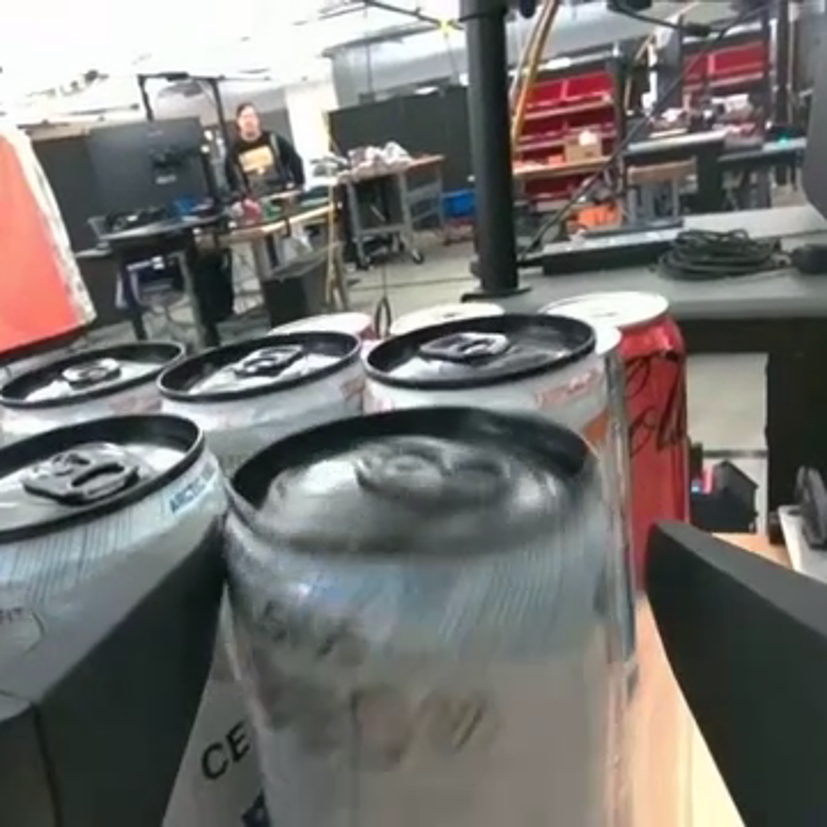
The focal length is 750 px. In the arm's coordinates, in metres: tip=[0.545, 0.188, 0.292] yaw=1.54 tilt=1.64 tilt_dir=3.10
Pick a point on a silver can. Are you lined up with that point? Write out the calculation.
Silver can: at (421, 621)
Where the gripper would land if lowered vertically: (438, 550)
Offset right in the image ≈ -0.003 m
Offset up in the image ≈ -0.024 m
Image right, in the arm's axes = (cos(yaw), sin(yaw)) = (cos(1.54), sin(1.54)) = (0.031, 1.000)
Image up, in the arm's axes = (-sin(yaw), cos(yaw)) = (-1.000, 0.031)
Move = offset right × image right + offset up × image up = -0.003 × (0.031, 1.000) + (-0.024) × (-1.000, 0.031) = (0.024, -0.004) m
Target = tip + move = (0.545, 0.188) + (0.024, -0.004) = (0.569, 0.184) m
Distance to move = √(0.024² + (-0.004)²) = 0.024 m
Lined up (within 0.02 m)? 0.024 ≥ 0.02, so no
